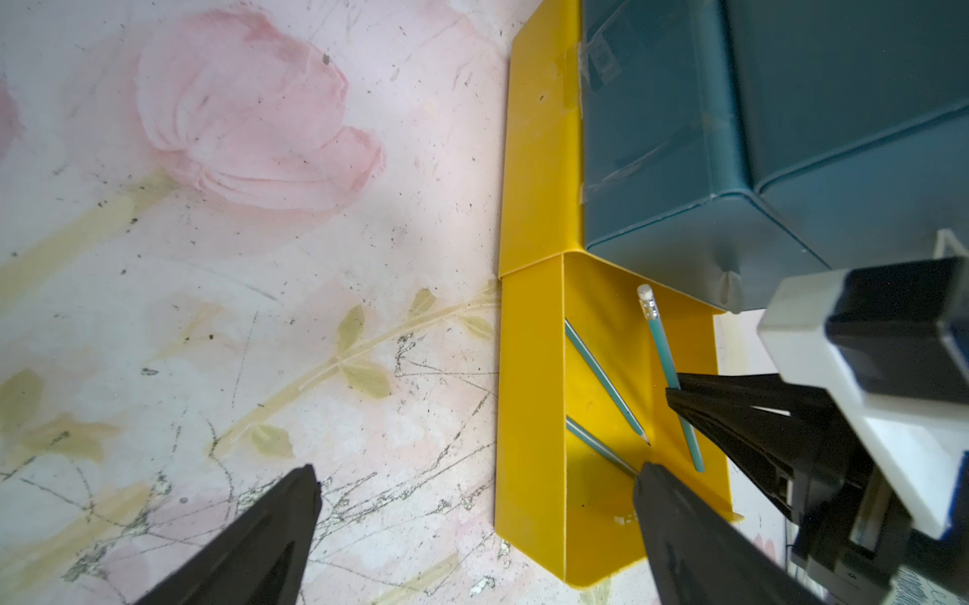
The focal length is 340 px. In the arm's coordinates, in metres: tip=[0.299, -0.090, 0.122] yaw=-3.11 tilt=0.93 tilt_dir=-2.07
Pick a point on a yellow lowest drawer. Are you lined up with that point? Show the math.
Yellow lowest drawer: pixel (563, 494)
Spot straight below the gripper: (366, 449)
Gap right in the picture ≈ 0.085 m
Gap up in the picture ≈ -0.021 m
Picture right, in the arm's axes = (cos(yaw), sin(yaw)) = (cos(-3.11), sin(-3.11)) = (-1.000, -0.032)
Picture up, in the arm's axes = (-sin(yaw), cos(yaw)) = (0.032, -1.000)
Move = gap right × picture right + gap up × picture up = 0.085 × (-1.000, -0.032) + (-0.021) × (0.032, -1.000) = (-0.086, 0.018) m
New position = tip + move = (0.299, -0.090) + (-0.086, 0.018) = (0.213, -0.072) m
Distance to move = √((-0.086)² + 0.018²) = 0.088 m
Lined up (within 0.02 m)? 0.088 ≥ 0.02, so no
